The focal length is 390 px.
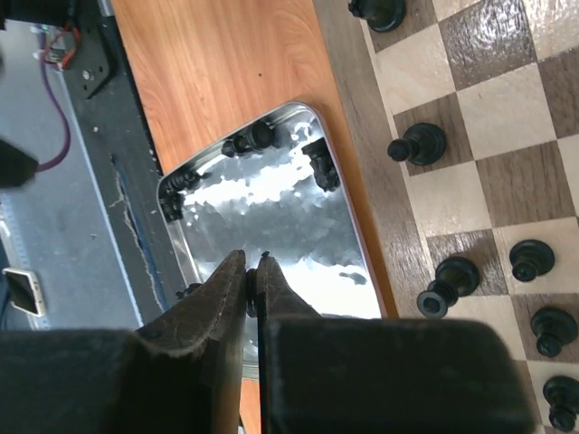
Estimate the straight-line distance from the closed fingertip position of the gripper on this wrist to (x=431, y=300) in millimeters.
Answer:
74

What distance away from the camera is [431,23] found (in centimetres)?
16.9

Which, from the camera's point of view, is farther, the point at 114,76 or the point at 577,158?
the point at 114,76

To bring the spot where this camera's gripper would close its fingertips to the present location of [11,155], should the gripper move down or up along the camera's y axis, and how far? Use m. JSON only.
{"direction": "up", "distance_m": 0.039}

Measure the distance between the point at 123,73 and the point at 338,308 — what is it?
0.959ft

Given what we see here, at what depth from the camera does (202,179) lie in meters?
0.32

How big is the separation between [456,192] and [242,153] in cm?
15.6

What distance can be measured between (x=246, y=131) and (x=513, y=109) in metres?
0.15

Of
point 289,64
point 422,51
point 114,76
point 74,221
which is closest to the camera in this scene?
point 422,51

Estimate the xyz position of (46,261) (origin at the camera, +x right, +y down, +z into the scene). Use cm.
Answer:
(-38.5, 7.1, 59.1)

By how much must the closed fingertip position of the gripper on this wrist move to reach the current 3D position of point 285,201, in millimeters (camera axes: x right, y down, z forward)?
(11, -28, 118)

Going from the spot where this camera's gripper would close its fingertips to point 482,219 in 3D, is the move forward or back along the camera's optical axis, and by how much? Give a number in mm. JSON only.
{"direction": "forward", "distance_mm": 26}

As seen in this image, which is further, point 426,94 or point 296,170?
point 296,170

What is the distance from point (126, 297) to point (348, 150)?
0.34 meters

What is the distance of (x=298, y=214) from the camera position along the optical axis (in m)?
0.26

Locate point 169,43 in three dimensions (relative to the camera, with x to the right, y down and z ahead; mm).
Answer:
(-99, -143, 312)

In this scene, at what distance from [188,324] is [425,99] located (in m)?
0.15

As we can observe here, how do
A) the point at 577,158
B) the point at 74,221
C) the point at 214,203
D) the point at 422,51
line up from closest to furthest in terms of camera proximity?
the point at 577,158 < the point at 422,51 < the point at 214,203 < the point at 74,221

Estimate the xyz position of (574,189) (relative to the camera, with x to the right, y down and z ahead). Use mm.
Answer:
(108, -11, 153)

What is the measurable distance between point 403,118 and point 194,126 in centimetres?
18.7

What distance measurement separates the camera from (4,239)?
2.325 feet

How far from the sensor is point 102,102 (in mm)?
391

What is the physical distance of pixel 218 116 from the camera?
29.6 centimetres

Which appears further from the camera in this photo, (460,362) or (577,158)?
(577,158)

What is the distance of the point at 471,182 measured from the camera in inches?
6.87

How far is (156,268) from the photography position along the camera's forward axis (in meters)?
0.40

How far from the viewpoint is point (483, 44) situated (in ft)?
0.53
